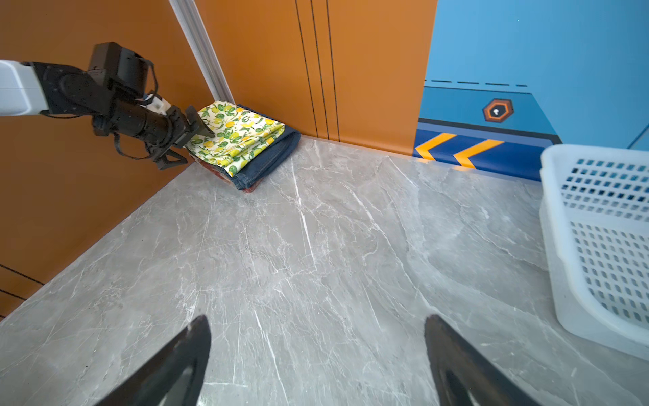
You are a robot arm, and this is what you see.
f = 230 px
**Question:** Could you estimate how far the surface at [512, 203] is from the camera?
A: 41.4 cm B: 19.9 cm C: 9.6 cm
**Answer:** A

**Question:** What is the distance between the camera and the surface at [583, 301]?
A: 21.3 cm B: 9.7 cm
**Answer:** A

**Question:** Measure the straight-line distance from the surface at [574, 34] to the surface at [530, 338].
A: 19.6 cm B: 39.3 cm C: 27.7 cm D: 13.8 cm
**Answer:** B

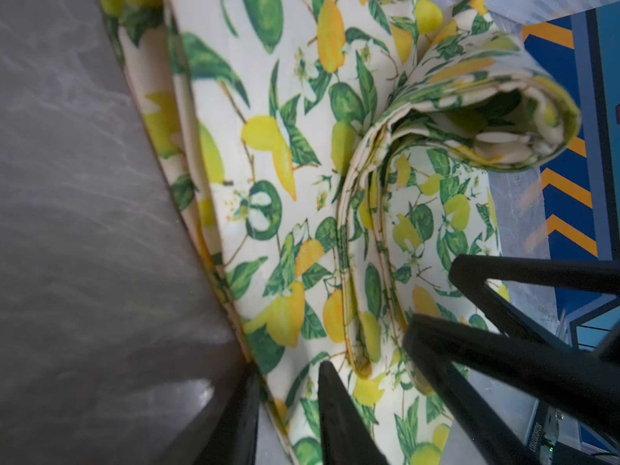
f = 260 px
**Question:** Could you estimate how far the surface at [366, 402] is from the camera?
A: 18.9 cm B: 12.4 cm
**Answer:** B

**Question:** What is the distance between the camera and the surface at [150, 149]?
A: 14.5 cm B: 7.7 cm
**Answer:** B

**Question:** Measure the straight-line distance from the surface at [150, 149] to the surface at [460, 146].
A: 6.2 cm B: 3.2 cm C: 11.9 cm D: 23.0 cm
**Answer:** C

